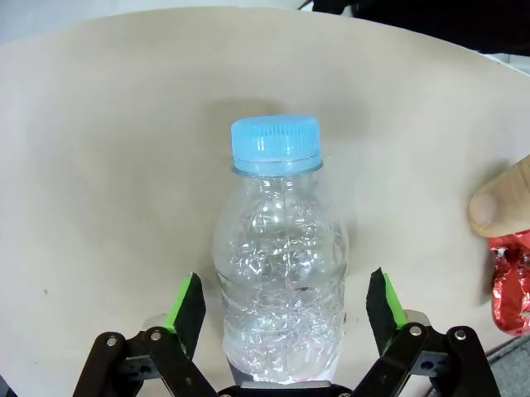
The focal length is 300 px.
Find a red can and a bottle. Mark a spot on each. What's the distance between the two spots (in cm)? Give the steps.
Red can: pixel (512, 280), depth ≈ 15.7 cm
Bottle: pixel (280, 240), depth ≈ 10.3 cm
Difference in the image plane ≈ 17.3 cm
Depth difference = 15.7 - 10.3 = 5.4 cm
Distance = sqrt(difference in the image plane^2 + depth difference^2) = sqrt(17.3^2 + 5.4^2) = 18.1 cm
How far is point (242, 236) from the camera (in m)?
0.11
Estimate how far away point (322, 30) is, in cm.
11.5
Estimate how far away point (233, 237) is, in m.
0.11
